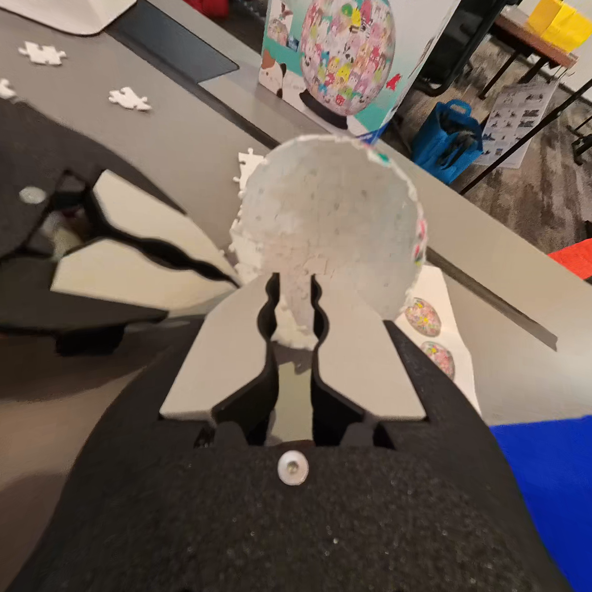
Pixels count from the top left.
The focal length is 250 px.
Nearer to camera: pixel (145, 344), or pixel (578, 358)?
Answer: pixel (145, 344)
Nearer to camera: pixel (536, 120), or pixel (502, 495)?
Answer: pixel (502, 495)
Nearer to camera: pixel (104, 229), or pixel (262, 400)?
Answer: pixel (262, 400)
